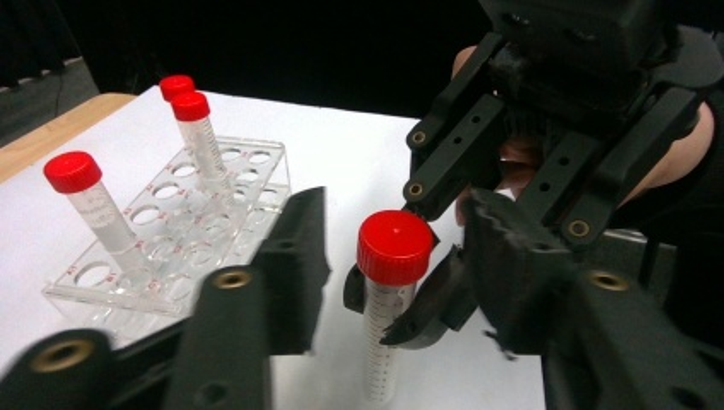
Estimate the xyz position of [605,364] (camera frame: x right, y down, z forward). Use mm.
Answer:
(34, 22, 52)

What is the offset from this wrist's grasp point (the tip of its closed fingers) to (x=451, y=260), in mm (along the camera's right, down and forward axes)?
(18, 10, 3)

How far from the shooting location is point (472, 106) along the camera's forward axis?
0.481ft

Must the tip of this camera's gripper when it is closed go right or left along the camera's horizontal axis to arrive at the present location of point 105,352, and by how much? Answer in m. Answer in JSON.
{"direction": "left", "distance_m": 0.049}

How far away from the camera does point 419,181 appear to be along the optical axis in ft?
0.444

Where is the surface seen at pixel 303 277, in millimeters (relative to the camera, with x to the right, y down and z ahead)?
(-12, 15, 77)

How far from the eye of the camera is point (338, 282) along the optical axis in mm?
279

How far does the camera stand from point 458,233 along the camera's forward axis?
1.045 feet

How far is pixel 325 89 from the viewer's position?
1.025 metres

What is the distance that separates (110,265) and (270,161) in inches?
4.82

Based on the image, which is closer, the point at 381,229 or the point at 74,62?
the point at 381,229

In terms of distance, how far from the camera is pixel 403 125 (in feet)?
1.481

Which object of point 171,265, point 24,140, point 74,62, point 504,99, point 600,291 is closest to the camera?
point 600,291

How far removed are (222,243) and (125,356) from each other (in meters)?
0.160

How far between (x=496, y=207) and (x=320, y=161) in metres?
0.323

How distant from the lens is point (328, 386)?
22.4 centimetres

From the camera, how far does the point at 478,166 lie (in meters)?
0.145

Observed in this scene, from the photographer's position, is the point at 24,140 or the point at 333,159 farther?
the point at 24,140

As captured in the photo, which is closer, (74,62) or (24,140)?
(24,140)

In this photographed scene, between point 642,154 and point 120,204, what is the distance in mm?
388

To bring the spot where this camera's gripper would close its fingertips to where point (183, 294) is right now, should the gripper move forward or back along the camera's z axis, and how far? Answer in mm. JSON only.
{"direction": "forward", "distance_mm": 75}

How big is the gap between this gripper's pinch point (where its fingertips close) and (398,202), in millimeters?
236

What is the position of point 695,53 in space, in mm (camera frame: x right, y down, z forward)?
(98, -45, 108)

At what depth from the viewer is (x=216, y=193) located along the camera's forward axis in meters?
0.250

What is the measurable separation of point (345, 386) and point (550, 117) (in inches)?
7.32

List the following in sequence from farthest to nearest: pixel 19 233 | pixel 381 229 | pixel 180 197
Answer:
pixel 19 233
pixel 180 197
pixel 381 229

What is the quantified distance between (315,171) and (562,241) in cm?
29.8
